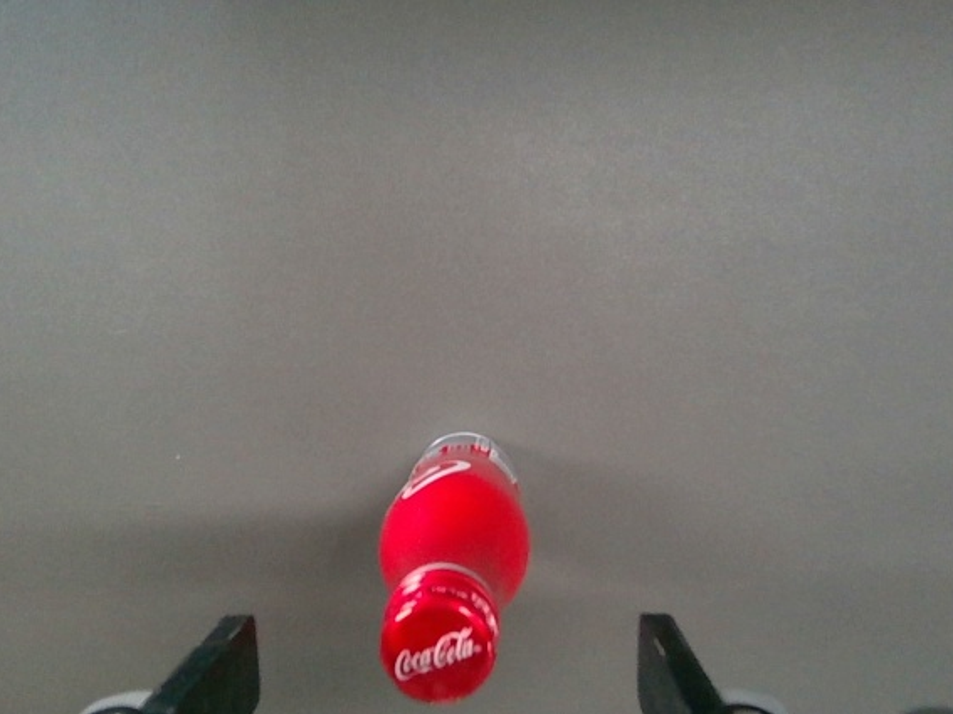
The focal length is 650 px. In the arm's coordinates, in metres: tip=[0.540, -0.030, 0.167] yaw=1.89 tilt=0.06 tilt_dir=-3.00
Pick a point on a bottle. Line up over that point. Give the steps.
Bottle: pixel (452, 533)
Going straight down, the gripper lands at: (441, 626)
Offset right in the picture ≈ 0.003 m
Offset up in the picture ≈ 0.015 m
Picture right, in the arm's axes = (cos(yaw), sin(yaw)) = (cos(1.89), sin(1.89)) = (-0.314, 0.949)
Picture up, in the arm's axes = (-sin(yaw), cos(yaw)) = (-0.949, -0.314)
Move = offset right × picture right + offset up × picture up = 0.003 × (-0.314, 0.949) + 0.015 × (-0.949, -0.314) = (-0.015, -0.002) m
New position = tip + move = (0.540, -0.030) + (-0.015, -0.002) = (0.525, -0.032) m
Distance to move = √((-0.015)² + (-0.002)²) = 0.015 m
Lined up to begin with (within 0.02 m)? 0.015 < 0.02, so yes
